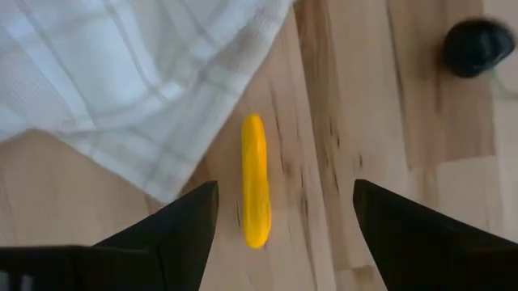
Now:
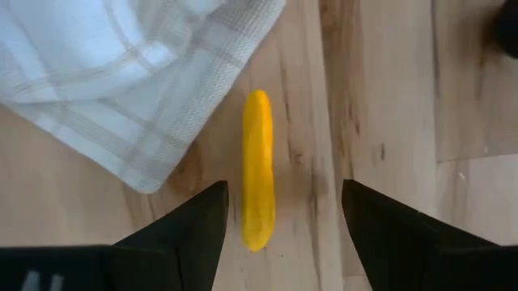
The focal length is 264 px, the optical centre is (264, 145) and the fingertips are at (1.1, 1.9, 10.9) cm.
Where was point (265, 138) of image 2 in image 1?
[259, 152]
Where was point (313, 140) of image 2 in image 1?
[301, 154]
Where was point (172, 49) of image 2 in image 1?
[183, 86]
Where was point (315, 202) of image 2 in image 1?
[306, 205]
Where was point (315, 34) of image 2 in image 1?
[297, 66]
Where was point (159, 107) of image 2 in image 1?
[173, 132]
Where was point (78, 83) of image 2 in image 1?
[111, 116]
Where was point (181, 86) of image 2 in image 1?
[191, 114]
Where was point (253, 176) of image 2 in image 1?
[251, 184]
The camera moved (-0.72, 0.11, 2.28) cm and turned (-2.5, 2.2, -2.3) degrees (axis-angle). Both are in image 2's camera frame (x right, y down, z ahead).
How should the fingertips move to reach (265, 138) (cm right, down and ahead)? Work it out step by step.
In image 1: (259, 152)
Lens distortion: small
Without the rotation = (259, 152) rotated by (2.5, -2.2, 2.3) degrees = (249, 140)
Disparity in x = 249 - 265 = -16 px
Pixels from centre = 249 - 264 = -15 px
Depth = (focal length × move right - pixels from centre × move ahead) / disparity = (264 × (-0.72) - (-15) × 2.28) / (-16) = (-190.08 - (-34.2)) / (-16) = -155.88 / (-16) = 9.7 cm
Right of the camera = (x - centre x) × depth / focal length = (265 - 264) × 9.7 / 264 = 0.0 cm
Down from the camera = (y - centre y) × depth / focal length = (138 - 145) × 9.7 / 264 = -0.3 cm
Offset = (right, down, depth) - fingertips = (0.0, -0.3, 9.7) - (1.1, 1.9, 10.9) = (-1.1, -2.2, -1.2) cm
Between the fingers? no
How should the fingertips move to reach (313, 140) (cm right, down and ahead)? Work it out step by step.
In image 1: (301, 154)
Lens distortion: small
Without the rotation = (301, 154) rotated by (2.5, -2.2, 2.3) degrees = (291, 144)
Disparity in x = 291 - 313 = -22 px
Pixels from centre = 291 - 264 = 27 px
Depth = (focal length × move right - pixels from centre × move ahead) / disparity = (264 × (-0.72) - 27 × 2.28) / (-22) = (-190.08 - 61.56) / (-22) = -251.64 / (-22) = 11.4 cm
Right of the camera = (x - centre x) × depth / focal length = (313 - 264) × 11.4 / 264 = 2.1 cm
Down from the camera = (y - centre y) × depth / focal length = (140 - 145) × 11.4 / 264 = -0.2 cm
Offset = (right, down, depth) - fingertips = (2.1, -0.2, 11.4) - (1.1, 1.9, 10.9) = (1.0, -2.1, 0.5) cm
Between the fingers? maybe
